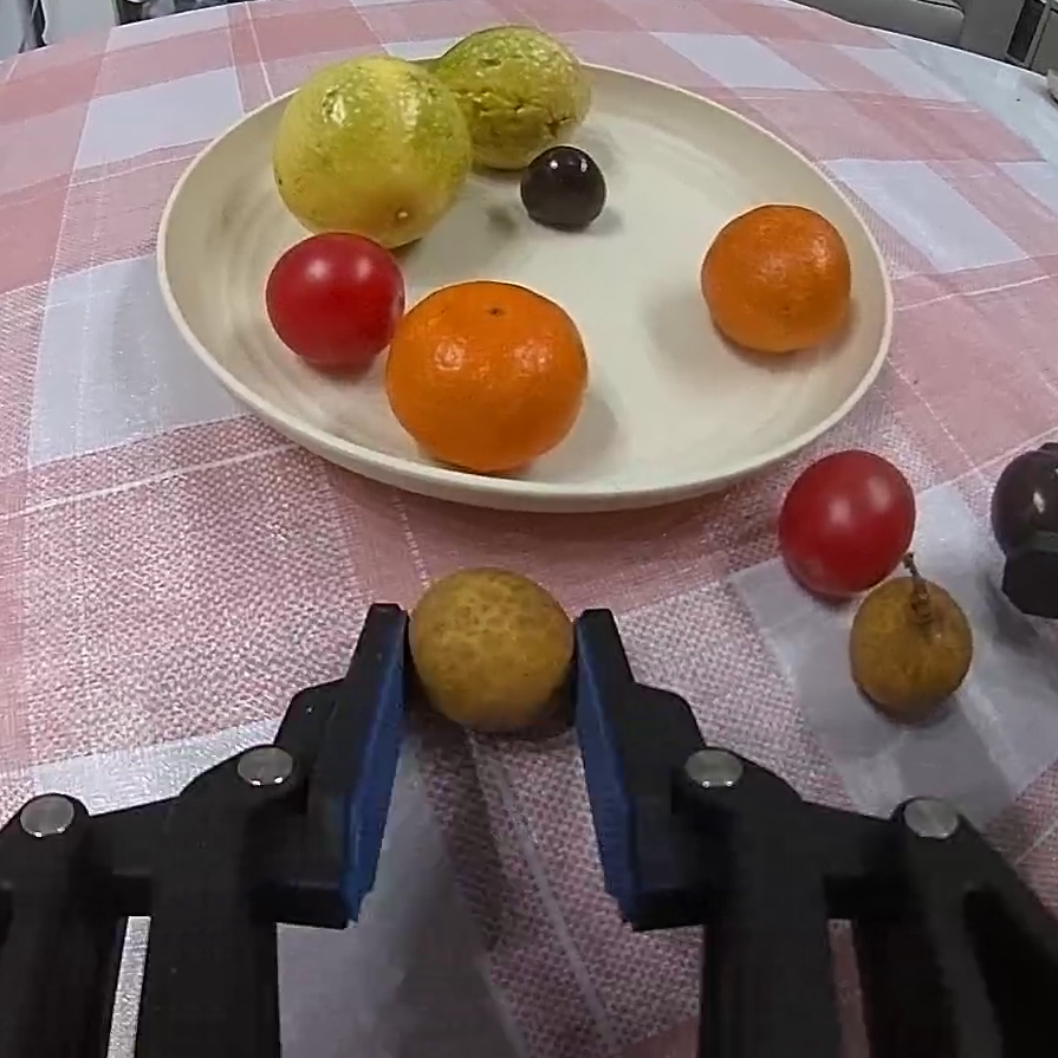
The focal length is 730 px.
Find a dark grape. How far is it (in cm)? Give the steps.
Location: (565, 192)
Opposite edges: (520, 187), (605, 187)
Apparent size = 605 − 520 = 85 px
Actual size ≈ 2.5 cm
Distance = focal length × actual size / apparent size = 730 × 2.5 / 85 = 21.5 cm
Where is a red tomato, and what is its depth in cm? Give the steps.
Location: (335, 287)
Opposite edges: (306, 361), (360, 237)
Apparent size = √((360 − 306)² + (361 − 237)²) = 135 px
Actual size ≈ 3.0 cm
Distance = focal length × actual size / apparent size = 730 × 3.0 / 135 = 16.2 cm
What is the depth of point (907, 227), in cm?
24.4
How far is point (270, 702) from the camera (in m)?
0.122
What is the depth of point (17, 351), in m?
0.173
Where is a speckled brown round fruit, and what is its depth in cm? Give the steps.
Location: (493, 646)
Opposite edges: (491, 569), (491, 732)
Apparent size = 732 − 569 = 163 px
Actual size ≈ 2.6 cm
Distance = focal length × actual size / apparent size = 730 × 2.6 / 163 = 11.6 cm
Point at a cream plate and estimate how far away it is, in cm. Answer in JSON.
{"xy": [683, 416], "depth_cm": 16.7}
